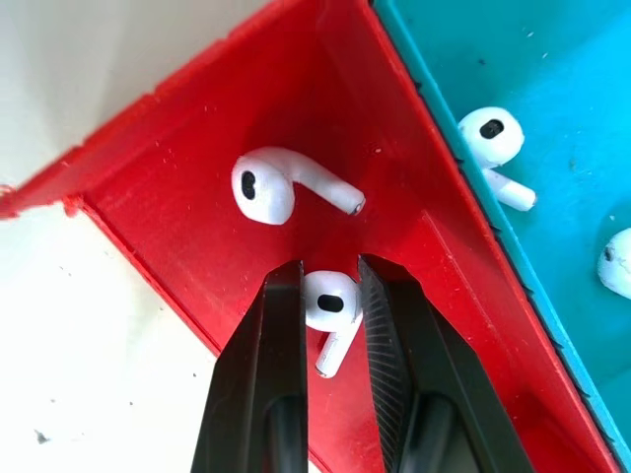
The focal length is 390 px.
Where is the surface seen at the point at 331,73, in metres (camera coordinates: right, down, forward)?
(0.006, -0.043, 0.101)

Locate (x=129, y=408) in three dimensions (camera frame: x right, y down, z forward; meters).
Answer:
(-0.056, 0.053, 0.119)

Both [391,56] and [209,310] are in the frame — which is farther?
[209,310]

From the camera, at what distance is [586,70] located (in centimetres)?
11.6

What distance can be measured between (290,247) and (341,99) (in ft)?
0.140

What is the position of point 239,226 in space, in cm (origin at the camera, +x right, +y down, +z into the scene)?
(-2.0, -0.3, 10.7)

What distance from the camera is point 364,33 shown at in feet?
0.231

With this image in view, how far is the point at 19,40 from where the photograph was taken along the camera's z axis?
94 mm

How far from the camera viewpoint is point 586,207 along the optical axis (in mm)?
125

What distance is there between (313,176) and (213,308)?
4.8 cm

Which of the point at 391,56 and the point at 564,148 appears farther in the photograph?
the point at 564,148

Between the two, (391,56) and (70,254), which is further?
(70,254)

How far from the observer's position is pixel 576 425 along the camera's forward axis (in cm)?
10.0

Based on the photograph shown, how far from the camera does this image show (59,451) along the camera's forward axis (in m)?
0.119

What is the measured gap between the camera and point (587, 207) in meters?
0.125

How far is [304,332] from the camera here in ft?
0.229

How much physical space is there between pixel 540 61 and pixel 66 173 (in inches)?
5.07

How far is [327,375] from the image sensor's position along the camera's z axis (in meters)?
0.116

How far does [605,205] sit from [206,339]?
0.437 feet

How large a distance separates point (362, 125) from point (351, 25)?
35 millimetres

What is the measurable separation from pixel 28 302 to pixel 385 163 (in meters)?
0.107
